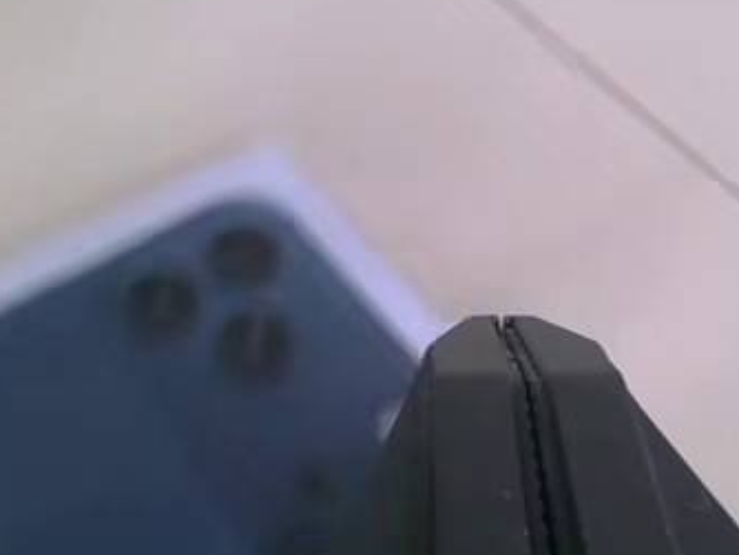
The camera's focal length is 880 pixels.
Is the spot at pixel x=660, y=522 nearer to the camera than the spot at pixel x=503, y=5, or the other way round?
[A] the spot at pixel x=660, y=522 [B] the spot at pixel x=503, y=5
[A]
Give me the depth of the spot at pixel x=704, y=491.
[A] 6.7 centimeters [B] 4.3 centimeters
[A]
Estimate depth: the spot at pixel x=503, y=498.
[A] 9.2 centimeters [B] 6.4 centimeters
[B]
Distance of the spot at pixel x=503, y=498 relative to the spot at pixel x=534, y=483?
0.4 centimeters.
